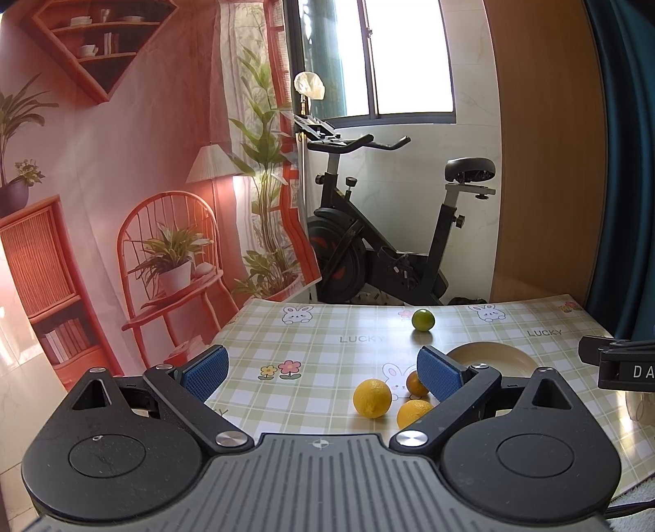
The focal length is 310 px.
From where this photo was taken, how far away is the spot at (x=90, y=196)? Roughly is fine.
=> 64 cm
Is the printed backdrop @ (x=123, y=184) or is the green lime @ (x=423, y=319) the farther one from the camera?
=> the printed backdrop
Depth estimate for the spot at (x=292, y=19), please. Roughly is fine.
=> 148 cm
